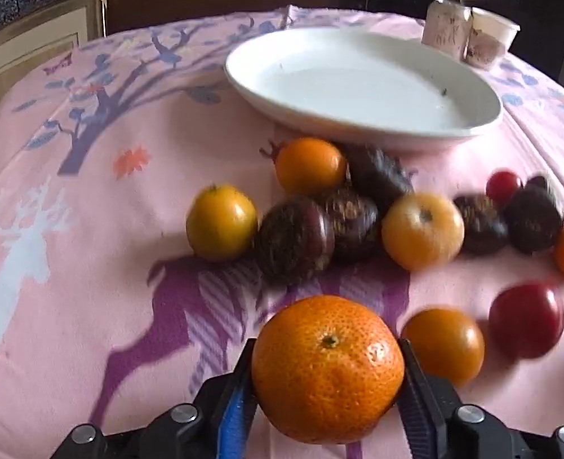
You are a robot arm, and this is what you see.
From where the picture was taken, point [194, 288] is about 0.17 metres away.
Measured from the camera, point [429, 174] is 0.23 metres away.
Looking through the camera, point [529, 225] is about 0.17 metres away.
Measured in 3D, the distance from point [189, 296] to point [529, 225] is 0.20 metres.
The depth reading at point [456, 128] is 0.27 metres.
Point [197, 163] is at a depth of 0.24 metres.
